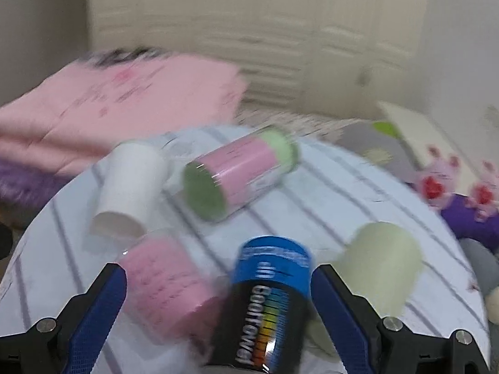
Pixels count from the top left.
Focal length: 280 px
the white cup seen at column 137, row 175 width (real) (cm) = 5.7
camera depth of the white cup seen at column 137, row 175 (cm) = 26.0
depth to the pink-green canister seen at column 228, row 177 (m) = 0.267
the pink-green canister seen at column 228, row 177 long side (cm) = 14.7
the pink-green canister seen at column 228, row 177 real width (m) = 0.063
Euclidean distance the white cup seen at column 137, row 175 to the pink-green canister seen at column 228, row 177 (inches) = 3.4
